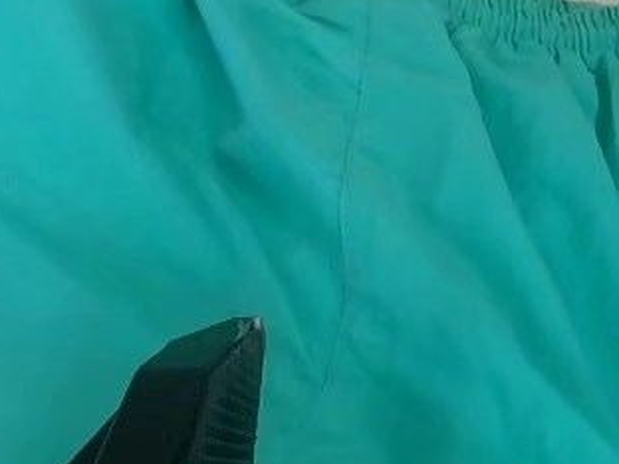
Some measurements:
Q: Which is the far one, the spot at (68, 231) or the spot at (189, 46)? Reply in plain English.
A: From the camera's viewpoint, the farther of the spot at (68, 231) and the spot at (189, 46) is the spot at (189, 46).
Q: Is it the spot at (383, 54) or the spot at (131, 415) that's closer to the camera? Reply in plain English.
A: When the spot at (383, 54) and the spot at (131, 415) are compared by distance to the camera, the closer is the spot at (131, 415).
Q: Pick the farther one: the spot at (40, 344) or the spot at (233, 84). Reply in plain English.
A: Depth comparison of the spot at (40, 344) and the spot at (233, 84): the farther is the spot at (233, 84).
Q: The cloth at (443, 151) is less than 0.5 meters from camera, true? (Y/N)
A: Y
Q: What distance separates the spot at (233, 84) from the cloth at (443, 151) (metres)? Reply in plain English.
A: A string stretched from the spot at (233, 84) to the cloth at (443, 151) would measure 0.059 meters.
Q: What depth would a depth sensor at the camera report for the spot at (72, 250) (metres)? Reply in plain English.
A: The z-distance from the camera to the spot at (72, 250) is 0.193 meters.
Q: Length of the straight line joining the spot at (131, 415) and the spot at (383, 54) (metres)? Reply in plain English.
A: Taking depth into account, the spot at (131, 415) and the spot at (383, 54) are 0.153 meters apart.
